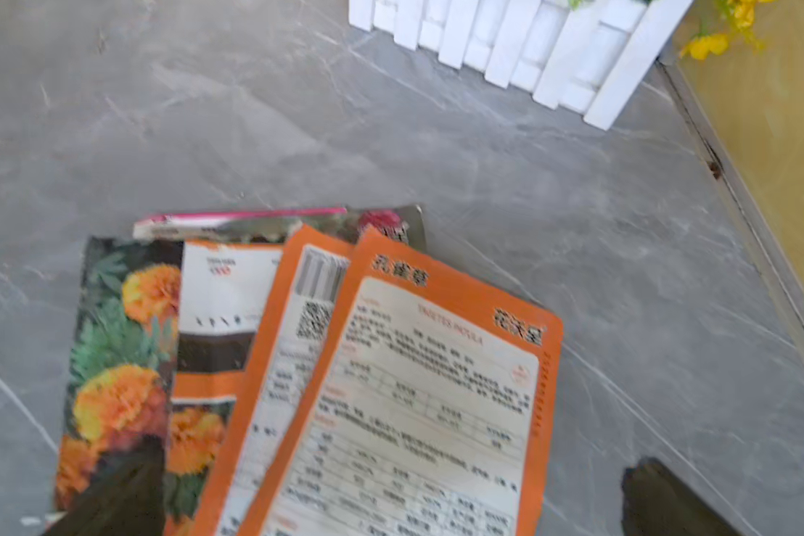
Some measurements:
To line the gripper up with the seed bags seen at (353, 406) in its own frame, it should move 0.5 in to the left and 3.1 in down.
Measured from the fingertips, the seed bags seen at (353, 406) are 4.7 in away.
